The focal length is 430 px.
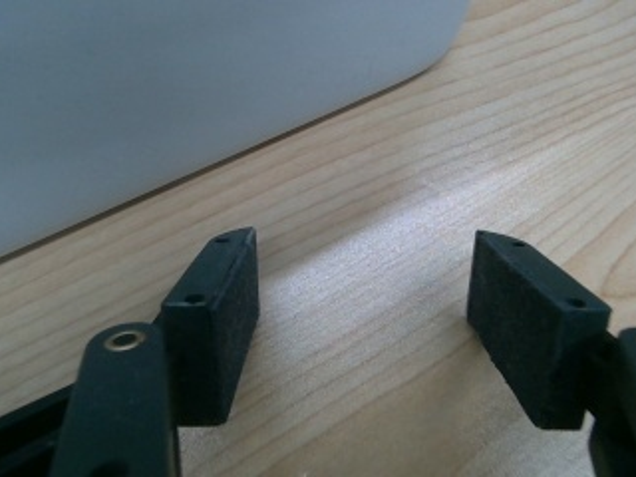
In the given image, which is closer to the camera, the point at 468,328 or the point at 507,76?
the point at 468,328

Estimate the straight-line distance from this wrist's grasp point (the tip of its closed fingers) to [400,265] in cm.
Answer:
1.1

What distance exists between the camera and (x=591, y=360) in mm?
65

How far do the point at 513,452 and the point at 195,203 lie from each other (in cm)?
10.2

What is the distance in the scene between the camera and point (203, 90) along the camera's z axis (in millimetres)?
103

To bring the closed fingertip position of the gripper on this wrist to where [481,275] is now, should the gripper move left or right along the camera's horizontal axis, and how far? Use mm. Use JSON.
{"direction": "right", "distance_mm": 22}

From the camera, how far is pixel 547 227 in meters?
0.12

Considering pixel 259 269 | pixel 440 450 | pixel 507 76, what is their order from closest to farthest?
pixel 440 450, pixel 259 269, pixel 507 76

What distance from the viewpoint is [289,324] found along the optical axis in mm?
107

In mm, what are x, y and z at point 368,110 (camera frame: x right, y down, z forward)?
(17, -43, 146)

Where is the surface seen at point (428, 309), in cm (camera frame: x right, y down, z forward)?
(2.8, 1.8, 11.0)

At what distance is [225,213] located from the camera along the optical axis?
12.4 cm

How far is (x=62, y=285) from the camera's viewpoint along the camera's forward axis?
0.11 metres

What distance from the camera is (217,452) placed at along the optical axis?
9.2 cm

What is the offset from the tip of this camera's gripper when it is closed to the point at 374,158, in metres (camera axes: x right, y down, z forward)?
(0.007, -0.033, 0.022)

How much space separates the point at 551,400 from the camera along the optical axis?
0.07m

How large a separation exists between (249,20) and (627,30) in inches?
6.52

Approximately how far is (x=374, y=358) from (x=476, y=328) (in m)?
0.03

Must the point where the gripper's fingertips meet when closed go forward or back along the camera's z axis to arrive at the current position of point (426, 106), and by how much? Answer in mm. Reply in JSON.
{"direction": "forward", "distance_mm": 35}

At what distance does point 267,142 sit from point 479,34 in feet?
0.33

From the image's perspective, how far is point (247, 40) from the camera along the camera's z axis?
0.10 meters

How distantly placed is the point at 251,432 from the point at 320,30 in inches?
3.82

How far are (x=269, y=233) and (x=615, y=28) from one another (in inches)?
6.60

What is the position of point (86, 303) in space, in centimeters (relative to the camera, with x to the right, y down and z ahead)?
(-5.8, 1.6, 10.9)

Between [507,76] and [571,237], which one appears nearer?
[571,237]

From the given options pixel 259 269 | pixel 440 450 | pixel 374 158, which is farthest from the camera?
pixel 374 158

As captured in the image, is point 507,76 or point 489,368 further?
point 507,76
